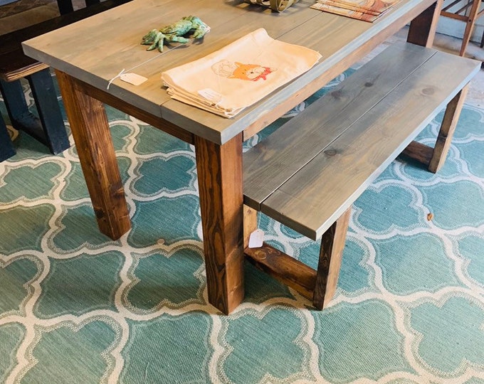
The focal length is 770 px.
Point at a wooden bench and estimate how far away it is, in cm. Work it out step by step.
Position in the image: (348, 154)
Opposite edges: (250, 261), (442, 52)
Size in the image = sqrt((442 - 250)^2 + (261 - 52)^2) = 284 px
Real size: about 98.9 cm
Depth = focal length * real size / size in the image = 770 * 98.9 / 284 = 268.1 cm
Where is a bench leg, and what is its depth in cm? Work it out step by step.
Position in the image: (330, 260)
Opposite edges: (318, 308), (350, 207)
Size in the image = sqrt((350 - 318)^2 + (308 - 207)^2) = 106 px
Real size: about 35.2 cm
Depth = focal length * real size / size in the image = 770 * 35.2 / 106 = 255.7 cm
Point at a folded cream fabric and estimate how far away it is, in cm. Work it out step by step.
Position in the image: (238, 74)
Opposite edges: (169, 92), (318, 52)
Size in the image = sqrt((318 - 169)^2 + (92 - 52)^2) = 154 px
Real size: about 46.1 cm
Depth = focal length * real size / size in the image = 770 * 46.1 / 154 = 230.5 cm
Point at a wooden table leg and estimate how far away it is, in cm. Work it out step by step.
Position in the image: (222, 220)
Opposite edges: (218, 144), (226, 313)
Size in the image = sqrt((226 - 218)^2 + (313 - 144)^2) = 169 px
Real size: about 53.2 cm
Depth = focal length * real size / size in the image = 770 * 53.2 / 169 = 242.4 cm
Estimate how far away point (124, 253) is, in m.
2.910
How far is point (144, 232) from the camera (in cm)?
300.4
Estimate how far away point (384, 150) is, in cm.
259.2
